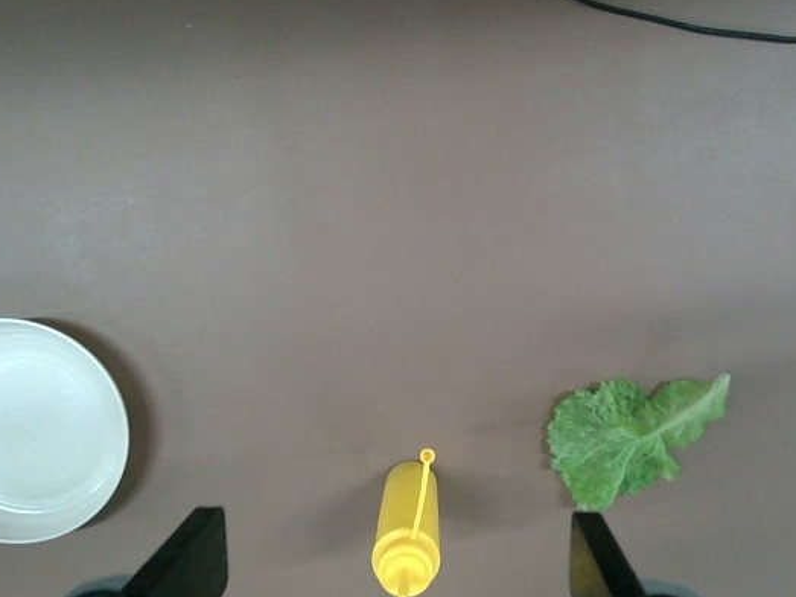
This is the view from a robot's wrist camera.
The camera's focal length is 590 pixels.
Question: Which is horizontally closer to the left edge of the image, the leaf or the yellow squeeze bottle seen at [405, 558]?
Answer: the yellow squeeze bottle

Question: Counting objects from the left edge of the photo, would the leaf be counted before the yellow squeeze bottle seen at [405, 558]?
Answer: no

